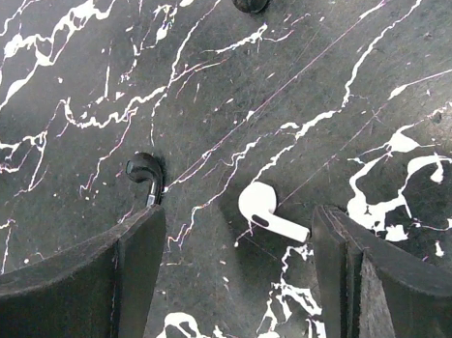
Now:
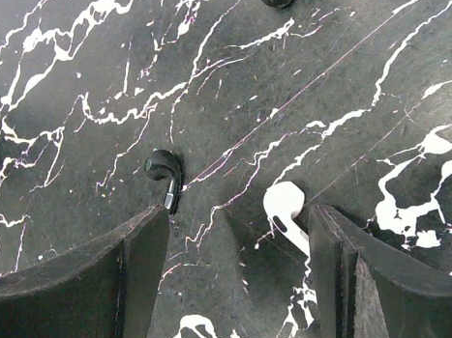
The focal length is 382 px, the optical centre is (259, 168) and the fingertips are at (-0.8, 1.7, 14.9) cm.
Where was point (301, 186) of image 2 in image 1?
[277, 185]
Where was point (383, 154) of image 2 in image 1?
[353, 153]
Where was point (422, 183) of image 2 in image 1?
[390, 180]
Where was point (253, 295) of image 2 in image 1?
[233, 292]
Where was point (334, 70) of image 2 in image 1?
[306, 73]
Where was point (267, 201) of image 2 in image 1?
[242, 201]
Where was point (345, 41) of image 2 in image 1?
[315, 44]
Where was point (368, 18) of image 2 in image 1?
[336, 23]
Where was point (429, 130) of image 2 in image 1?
[395, 130]
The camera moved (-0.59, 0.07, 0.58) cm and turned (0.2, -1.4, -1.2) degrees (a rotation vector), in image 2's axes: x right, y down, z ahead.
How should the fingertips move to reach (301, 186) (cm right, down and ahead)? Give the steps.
Same point in image 1: (277, 185)
Lens distortion: small
With the camera's turn undone = (277, 185) rotated by (-0.2, 1.4, 1.2) degrees = (286, 187)
Disparity in x = 286 − 301 = -15 px
Pixels from centre = 286 − 259 = 27 px
Depth = (focal length × move right − pixels from centre × move ahead) / disparity = (382 × (-0.59) − 27 × 0.58) / (-15) = (-225.38 − 15.66) / (-15) = -241.04 / (-15) = 16.1 cm
Right of the camera = (x − centre x) × depth / focal length = (301 − 259) × 16.1 / 382 = 1.8 cm
Down from the camera = (y − centre y) × depth / focal length = (186 − 168) × 16.1 / 382 = 0.8 cm
Offset = (right, down, depth) − fingertips = (1.8, 0.8, 16.1) − (-0.8, 1.7, 14.9) = (2.6, -0.9, 1.2) cm
Between the fingers? maybe
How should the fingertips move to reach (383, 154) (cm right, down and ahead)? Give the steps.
Same point in image 1: (353, 153)
Lens distortion: small
With the camera's turn undone = (353, 153) rotated by (-0.2, 1.4, 1.2) degrees = (363, 156)
Disparity in x = 363 − 383 = -20 px
Pixels from centre = 363 − 259 = 104 px
Depth = (focal length × move right − pixels from centre × move ahead) / disparity = (382 × (-0.59) − 104 × 0.58) / (-20) = (-225.38 − 60.32) / (-20) = -285.7 / (-20) = 14.3 cm
Right of the camera = (x − centre x) × depth / focal length = (383 − 259) × 14.3 / 382 = 4.6 cm
Down from the camera = (y − centre y) × depth / focal length = (154 − 168) × 14.3 / 382 = -0.5 cm
Offset = (right, down, depth) − fingertips = (4.6, -0.5, 14.3) − (-0.8, 1.7, 14.9) = (5.4, -2.2, -0.6) cm
Between the fingers? no
